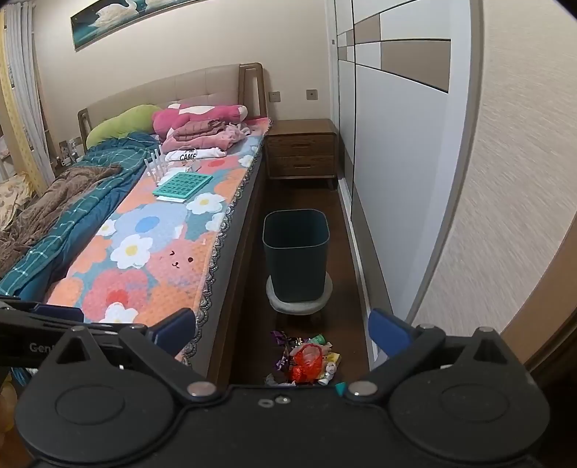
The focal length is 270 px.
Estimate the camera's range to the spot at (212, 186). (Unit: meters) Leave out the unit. 1.10
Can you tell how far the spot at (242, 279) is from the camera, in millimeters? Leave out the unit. 1005
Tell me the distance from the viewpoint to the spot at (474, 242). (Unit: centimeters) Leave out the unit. 34
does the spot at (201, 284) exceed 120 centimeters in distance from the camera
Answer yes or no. No
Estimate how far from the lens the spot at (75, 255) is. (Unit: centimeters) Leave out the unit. 79
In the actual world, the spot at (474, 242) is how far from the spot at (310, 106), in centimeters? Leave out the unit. 179
